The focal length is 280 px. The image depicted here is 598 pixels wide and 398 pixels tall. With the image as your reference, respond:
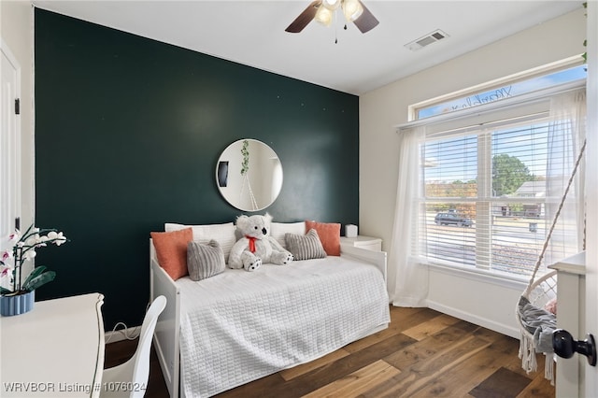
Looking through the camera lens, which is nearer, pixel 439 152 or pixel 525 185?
pixel 525 185

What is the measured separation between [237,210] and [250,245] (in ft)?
1.73

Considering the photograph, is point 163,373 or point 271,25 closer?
point 163,373

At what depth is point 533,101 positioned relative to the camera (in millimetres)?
2381

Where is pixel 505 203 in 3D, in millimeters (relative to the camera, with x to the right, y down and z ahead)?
(1907, 39, 2623)

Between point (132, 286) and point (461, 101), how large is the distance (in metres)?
3.72

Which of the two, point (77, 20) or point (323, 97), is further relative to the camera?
point (323, 97)

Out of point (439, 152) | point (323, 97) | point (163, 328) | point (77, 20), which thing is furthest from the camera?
point (323, 97)

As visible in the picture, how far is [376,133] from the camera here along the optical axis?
3801 mm

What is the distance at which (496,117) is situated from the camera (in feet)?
8.71

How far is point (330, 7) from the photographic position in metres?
1.82

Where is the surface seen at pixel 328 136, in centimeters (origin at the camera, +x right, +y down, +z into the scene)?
(39, -83, 380)

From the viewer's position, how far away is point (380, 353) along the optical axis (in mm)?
2303

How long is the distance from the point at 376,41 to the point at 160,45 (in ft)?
6.61

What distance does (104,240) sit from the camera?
2439mm

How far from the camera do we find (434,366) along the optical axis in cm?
212

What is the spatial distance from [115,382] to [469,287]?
118 inches

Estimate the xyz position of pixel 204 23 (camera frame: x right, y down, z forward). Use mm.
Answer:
(-792, -1464, 2379)

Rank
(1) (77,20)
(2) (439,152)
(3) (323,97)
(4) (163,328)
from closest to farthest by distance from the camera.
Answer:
(4) (163,328), (1) (77,20), (2) (439,152), (3) (323,97)

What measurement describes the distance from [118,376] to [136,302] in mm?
1444

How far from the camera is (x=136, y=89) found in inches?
101

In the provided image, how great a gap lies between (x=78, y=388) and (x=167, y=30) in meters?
2.67

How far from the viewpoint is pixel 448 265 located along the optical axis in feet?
10.00
